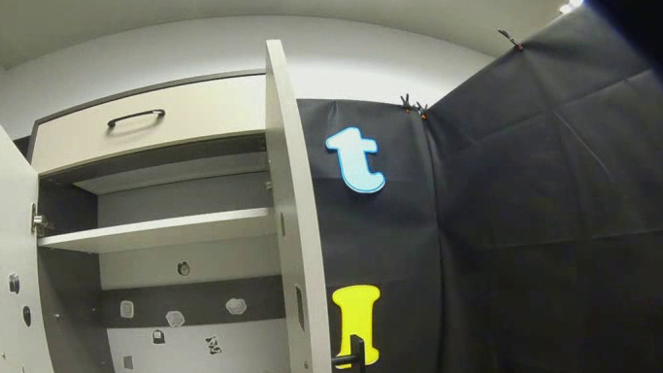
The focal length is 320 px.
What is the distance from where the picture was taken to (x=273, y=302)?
2.257 ft

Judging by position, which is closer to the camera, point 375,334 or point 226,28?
point 375,334

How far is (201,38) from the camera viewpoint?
1.24 meters

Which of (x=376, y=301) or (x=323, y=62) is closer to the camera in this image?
(x=376, y=301)

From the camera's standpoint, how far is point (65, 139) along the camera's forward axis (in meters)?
0.41

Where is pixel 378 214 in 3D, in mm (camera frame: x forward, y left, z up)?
(1013, -153, -97)

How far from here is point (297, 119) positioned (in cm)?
26.5

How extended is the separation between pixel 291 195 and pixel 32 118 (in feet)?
4.72

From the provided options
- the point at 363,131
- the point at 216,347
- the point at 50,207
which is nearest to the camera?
the point at 50,207

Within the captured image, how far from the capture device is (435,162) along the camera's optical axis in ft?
3.73

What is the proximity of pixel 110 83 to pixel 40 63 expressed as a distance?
1.943ft

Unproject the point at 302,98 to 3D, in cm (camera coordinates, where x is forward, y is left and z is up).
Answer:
(113.7, 9.1, 37.9)

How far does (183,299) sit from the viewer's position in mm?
638

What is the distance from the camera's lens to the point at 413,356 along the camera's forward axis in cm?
87.6

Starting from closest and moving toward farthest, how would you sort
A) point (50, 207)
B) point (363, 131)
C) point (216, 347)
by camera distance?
point (50, 207) → point (216, 347) → point (363, 131)

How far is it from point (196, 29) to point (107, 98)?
41.28 inches

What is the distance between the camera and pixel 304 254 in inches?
8.83

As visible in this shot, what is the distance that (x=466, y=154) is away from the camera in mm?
986

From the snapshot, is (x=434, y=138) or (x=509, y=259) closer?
(x=509, y=259)

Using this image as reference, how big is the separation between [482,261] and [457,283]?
13.6 cm

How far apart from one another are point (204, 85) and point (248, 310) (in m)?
0.58

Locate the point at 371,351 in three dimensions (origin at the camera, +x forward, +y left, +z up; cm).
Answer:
(84.8, -15.3, -56.5)

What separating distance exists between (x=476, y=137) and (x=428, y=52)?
2.859 ft
